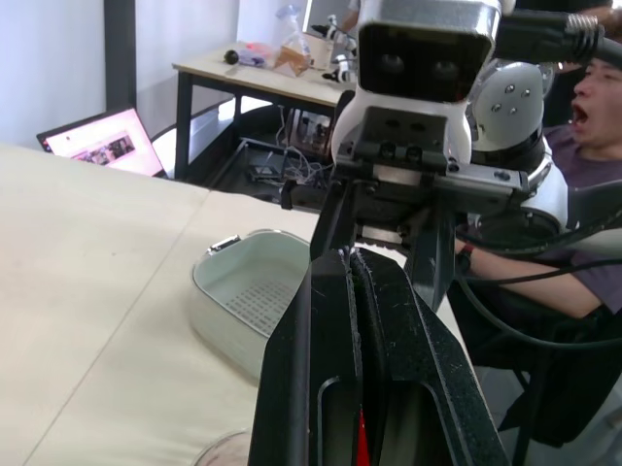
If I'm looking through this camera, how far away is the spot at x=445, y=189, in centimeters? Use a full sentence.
In camera coordinates, the spot at x=445, y=189 has a depth of 14.7 cm.
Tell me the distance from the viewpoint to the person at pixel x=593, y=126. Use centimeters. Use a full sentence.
From where the picture was taken, the person at pixel x=593, y=126 is about 82.1 cm away.
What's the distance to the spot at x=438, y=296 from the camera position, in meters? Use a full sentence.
Relative to the camera, the spot at x=438, y=296 sits at a depth of 0.125 m.
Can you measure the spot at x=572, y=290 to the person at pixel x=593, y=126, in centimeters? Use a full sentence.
The distance separating the spot at x=572, y=290 and the person at pixel x=593, y=126 is roughly 35.7 cm.
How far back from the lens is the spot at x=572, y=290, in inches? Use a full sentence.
Seen from the camera, the spot at x=572, y=290 lies at a depth of 31.3 in.
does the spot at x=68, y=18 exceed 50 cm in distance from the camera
yes
